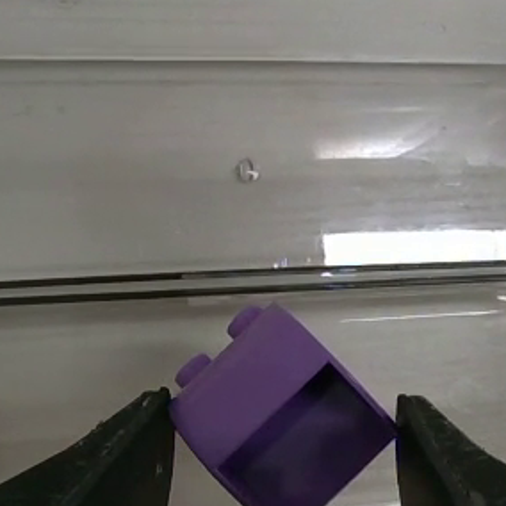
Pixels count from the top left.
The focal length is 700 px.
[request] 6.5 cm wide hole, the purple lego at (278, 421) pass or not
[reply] Yes
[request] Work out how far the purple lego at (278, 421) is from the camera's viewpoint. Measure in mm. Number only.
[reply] 146
